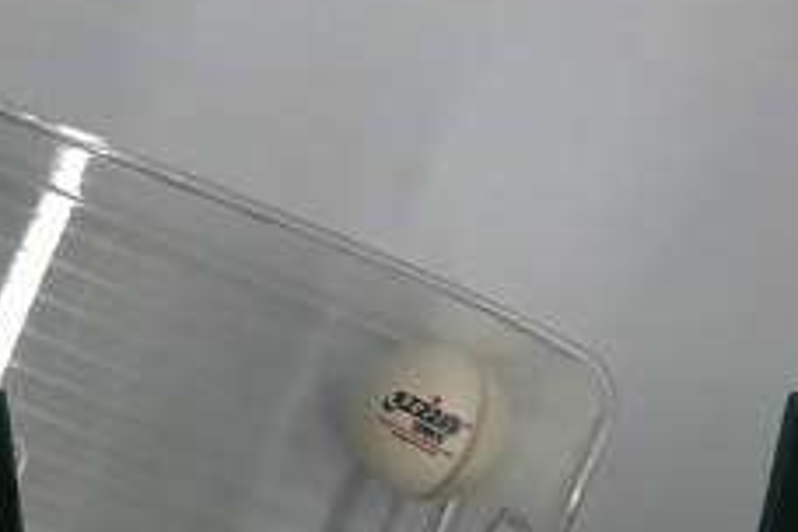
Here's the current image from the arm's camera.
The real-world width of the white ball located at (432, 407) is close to 3.7 cm.
